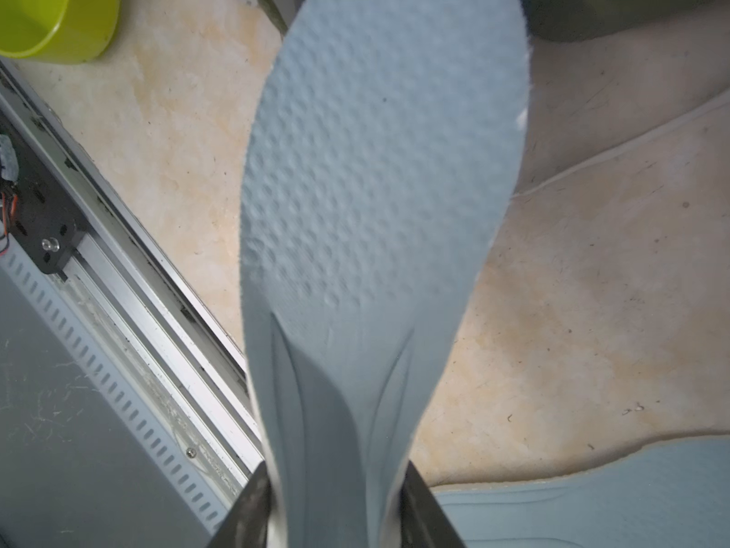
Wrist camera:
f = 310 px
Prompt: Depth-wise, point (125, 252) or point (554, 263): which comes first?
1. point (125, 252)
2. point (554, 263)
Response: 2

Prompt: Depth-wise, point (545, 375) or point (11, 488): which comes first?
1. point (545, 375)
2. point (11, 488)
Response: 1

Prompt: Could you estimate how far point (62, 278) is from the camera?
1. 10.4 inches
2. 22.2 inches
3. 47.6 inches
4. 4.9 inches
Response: 1

